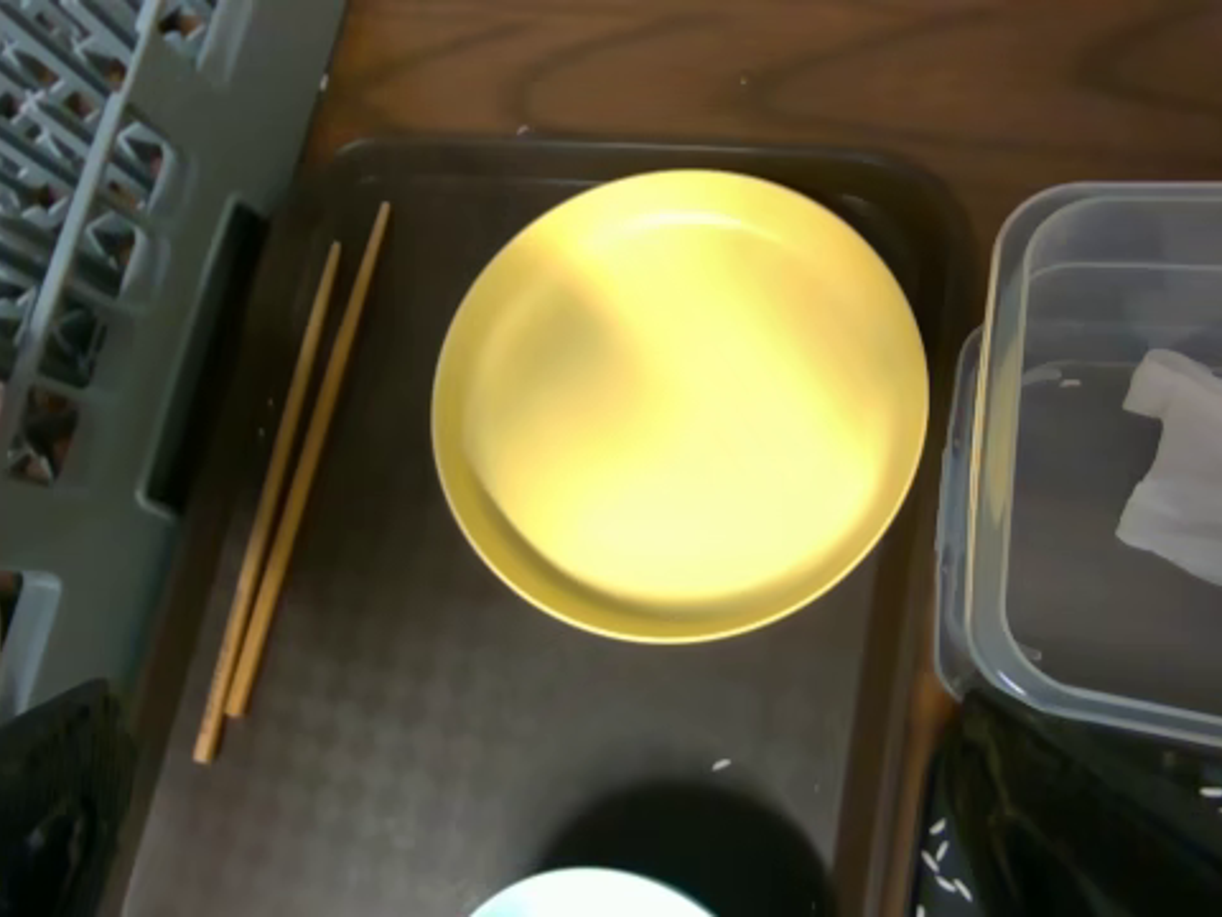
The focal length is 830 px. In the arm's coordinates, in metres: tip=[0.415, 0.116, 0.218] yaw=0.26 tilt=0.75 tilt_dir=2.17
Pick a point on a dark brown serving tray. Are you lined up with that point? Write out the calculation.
Dark brown serving tray: at (449, 724)
Spot straight below the gripper: (711, 712)
Gap right in the image: about -0.102 m
Gap up in the image: about -0.006 m
Image right, in the arm's axes = (cos(yaw), sin(yaw)) = (cos(0.26), sin(0.26)) = (0.966, 0.257)
Image up, in the arm's axes = (-sin(yaw), cos(yaw)) = (-0.257, 0.966)
Move = gap right * image right + gap up * image up = -0.102 * (0.966, 0.257) + (-0.006) * (-0.257, 0.966) = (-0.097, -0.032) m
New position = tip + move = (0.415, 0.116) + (-0.097, -0.032) = (0.318, 0.084) m
Length of the move = sqrt((-0.097)^2 + (-0.032)^2) = 0.102 m
Lined up (within 0.02 m)? 0.102 >= 0.02, so no
